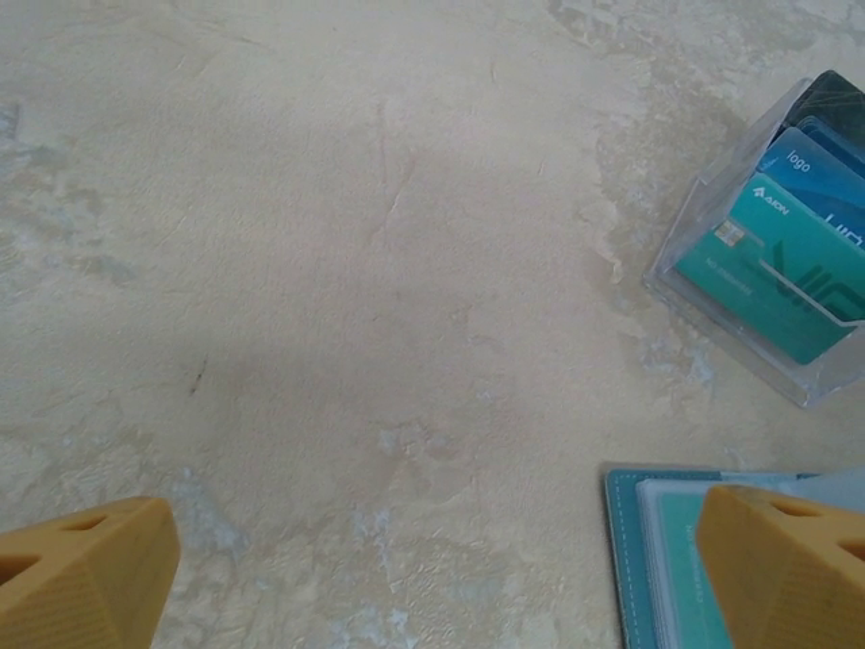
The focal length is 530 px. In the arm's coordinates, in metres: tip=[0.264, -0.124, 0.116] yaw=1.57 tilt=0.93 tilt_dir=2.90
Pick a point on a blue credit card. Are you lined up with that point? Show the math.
Blue credit card: at (798, 162)
Spot straight below the gripper: (340, 538)
Offset right in the picture: about 0.194 m
Offset up in the picture: about 0.164 m
Picture right, in the arm's axes = (cos(yaw), sin(yaw)) = (cos(1.57), sin(1.57)) = (0.001, 1.000)
Picture up, in the arm's axes = (-sin(yaw), cos(yaw)) = (-1.000, 0.001)
Move = offset right * picture right + offset up * picture up = 0.194 * (0.001, 1.000) + 0.164 * (-1.000, 0.001) = (-0.164, 0.194) m
Goal = tip + move = (0.264, -0.124) + (-0.164, 0.194) = (0.100, 0.070) m
Length of the move = sqrt((-0.164)^2 + 0.194^2) = 0.254 m
Lined up (within 0.02 m)? 0.254 >= 0.02, so no
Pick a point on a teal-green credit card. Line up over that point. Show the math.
Teal-green credit card: at (771, 235)
Spot straight below the gripper: (340, 538)
Offset right in the picture: about 0.185 m
Offset up in the picture: about 0.132 m
Picture right, in the arm's axes = (cos(yaw), sin(yaw)) = (cos(1.57), sin(1.57)) = (0.001, 1.000)
Picture up, in the arm's axes = (-sin(yaw), cos(yaw)) = (-1.000, 0.001)
Move = offset right * picture right + offset up * picture up = 0.185 * (0.001, 1.000) + 0.132 * (-1.000, 0.001) = (-0.132, 0.185) m
Goal = tip + move = (0.264, -0.124) + (-0.132, 0.185) = (0.132, 0.061) m
Length of the move = sqrt((-0.132)^2 + 0.185^2) = 0.227 m
Lined up already (within 0.02 m)? 0.227 >= 0.02, so no
